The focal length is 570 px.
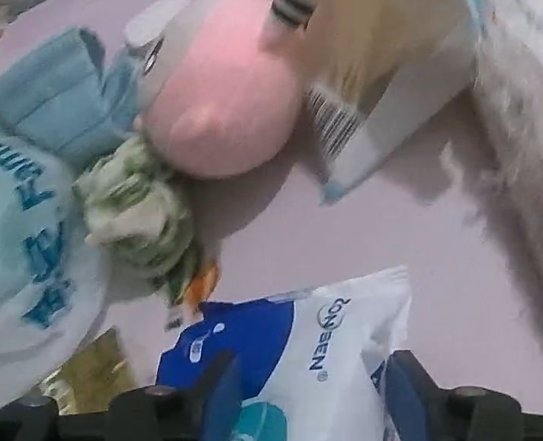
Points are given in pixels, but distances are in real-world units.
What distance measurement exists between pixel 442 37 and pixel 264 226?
0.121m

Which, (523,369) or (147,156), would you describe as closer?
(523,369)

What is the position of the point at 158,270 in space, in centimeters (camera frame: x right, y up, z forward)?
(-5.3, -2.3, 26.5)

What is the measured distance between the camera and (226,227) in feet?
0.930

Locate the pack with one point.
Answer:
(327, 401)

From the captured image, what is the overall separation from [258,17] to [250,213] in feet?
0.320

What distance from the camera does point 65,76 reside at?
11.78 inches

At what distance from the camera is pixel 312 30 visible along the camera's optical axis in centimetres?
26.9

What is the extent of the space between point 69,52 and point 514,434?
30.1cm

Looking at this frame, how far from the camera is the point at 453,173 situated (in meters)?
0.250

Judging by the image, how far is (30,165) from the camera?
27.6 centimetres

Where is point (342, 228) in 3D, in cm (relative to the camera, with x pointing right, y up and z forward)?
(3.2, -0.3, 25.6)

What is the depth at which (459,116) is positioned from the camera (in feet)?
0.887

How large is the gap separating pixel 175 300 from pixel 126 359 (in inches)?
1.42

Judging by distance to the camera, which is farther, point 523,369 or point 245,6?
point 245,6

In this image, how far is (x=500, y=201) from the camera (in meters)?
0.231

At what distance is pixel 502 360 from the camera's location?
0.188m
